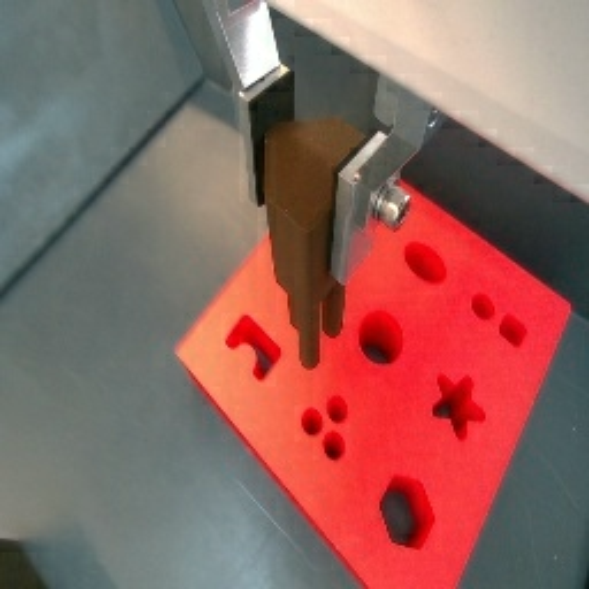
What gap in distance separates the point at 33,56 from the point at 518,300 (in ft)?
1.683

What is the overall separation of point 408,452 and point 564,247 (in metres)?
0.206

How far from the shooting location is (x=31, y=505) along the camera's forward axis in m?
0.296

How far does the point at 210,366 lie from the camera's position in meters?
0.282

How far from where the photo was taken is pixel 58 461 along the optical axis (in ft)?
1.010

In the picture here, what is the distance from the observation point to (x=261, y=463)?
287mm

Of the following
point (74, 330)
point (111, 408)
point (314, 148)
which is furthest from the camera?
point (74, 330)

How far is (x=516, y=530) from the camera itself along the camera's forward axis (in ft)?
0.893

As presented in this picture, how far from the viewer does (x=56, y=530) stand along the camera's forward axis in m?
0.288

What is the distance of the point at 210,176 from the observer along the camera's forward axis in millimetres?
424

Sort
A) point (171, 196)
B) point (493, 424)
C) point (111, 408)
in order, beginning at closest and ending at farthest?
point (493, 424) < point (111, 408) < point (171, 196)

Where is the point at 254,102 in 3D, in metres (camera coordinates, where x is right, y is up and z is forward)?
(-0.012, 0.050, 0.125)

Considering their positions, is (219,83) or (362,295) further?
(219,83)

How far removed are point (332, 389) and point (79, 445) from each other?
0.225 m

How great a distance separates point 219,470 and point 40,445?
16.3 cm

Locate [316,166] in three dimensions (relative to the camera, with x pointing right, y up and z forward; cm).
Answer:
(1.0, 3.3, 12.2)

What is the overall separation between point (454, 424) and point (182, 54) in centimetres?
45.7

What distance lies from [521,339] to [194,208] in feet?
1.091

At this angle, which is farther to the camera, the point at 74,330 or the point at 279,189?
the point at 74,330

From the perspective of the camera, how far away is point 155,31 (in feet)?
1.478

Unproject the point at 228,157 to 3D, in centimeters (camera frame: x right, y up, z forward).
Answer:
(-7.1, 12.4, 43.5)

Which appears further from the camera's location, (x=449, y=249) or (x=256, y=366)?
(x=449, y=249)

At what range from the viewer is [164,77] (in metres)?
0.460
